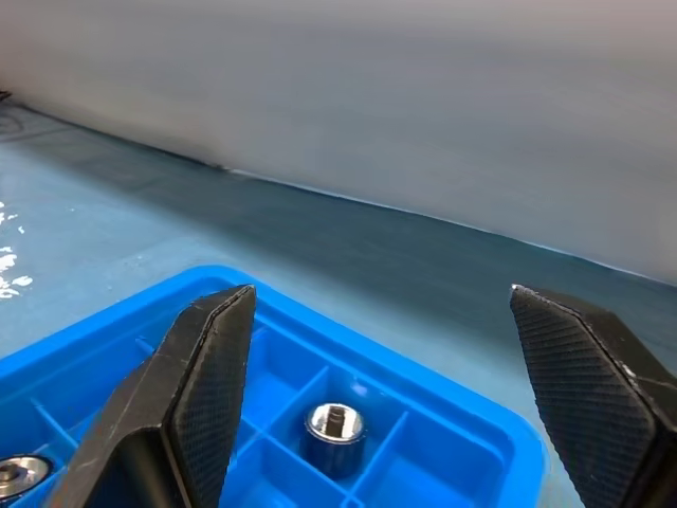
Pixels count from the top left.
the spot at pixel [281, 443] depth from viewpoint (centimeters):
20.8
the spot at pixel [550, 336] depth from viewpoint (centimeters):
8.4
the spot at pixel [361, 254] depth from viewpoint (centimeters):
43.9
